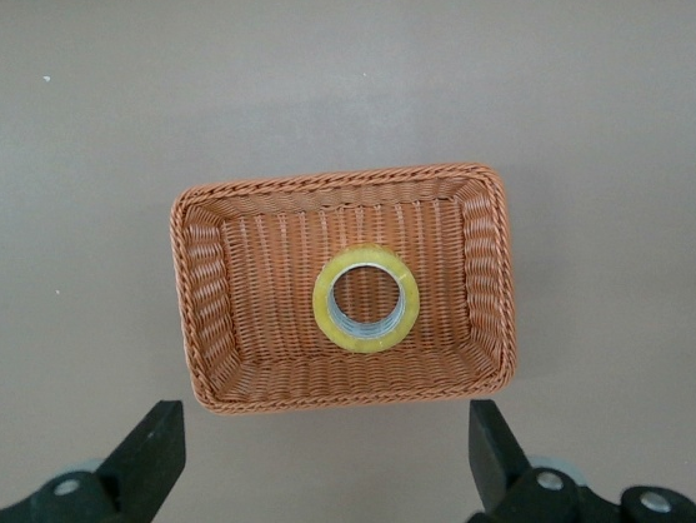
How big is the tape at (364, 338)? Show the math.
True size ≈ 11.1 cm
Opposite edges: (328, 262), (402, 337)
Size in the image = √((402 - 328)² + (337 - 262)²) = 105 px
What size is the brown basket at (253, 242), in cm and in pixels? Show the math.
True size ≈ 34.2 cm
Opposite edges: (180, 301), (510, 276)
Size in the image = √((510 - 180)² + (301 - 276)²) = 331 px
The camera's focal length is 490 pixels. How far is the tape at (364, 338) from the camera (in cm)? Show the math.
Distance from the camera = focal length × true size / size in the image = 490 × 11.1 / 105 = 51.8 cm
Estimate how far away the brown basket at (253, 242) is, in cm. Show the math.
Distance from the camera = focal length × true size / size in the image = 490 × 34.2 / 331 = 50.6 cm
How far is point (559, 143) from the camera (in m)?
0.548
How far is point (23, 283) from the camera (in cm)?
56.6
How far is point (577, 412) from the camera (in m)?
0.574
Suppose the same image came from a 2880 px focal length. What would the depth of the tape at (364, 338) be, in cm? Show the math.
Distance from the camera = focal length × true size / size in the image = 2880 × 11.1 / 105 = 304.5 cm
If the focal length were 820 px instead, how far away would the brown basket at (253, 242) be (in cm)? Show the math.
Distance from the camera = focal length × true size / size in the image = 820 × 34.2 / 331 = 84.7 cm
